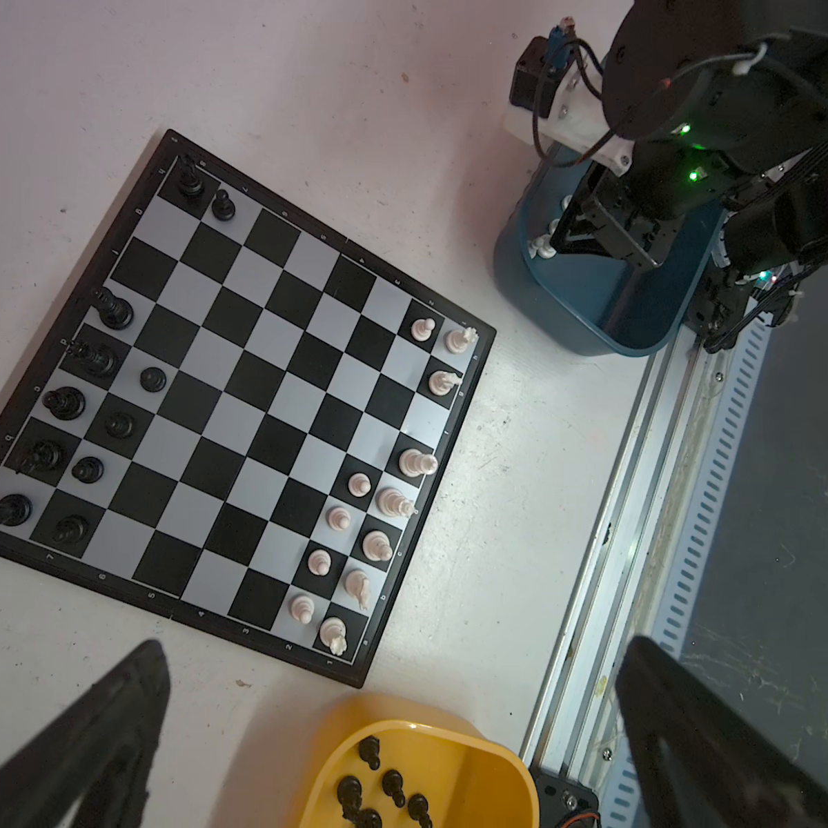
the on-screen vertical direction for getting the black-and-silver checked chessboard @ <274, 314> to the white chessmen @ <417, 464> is down
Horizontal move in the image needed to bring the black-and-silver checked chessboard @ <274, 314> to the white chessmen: right.
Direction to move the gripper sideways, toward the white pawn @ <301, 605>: left.
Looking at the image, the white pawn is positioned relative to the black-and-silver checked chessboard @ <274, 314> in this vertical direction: down.
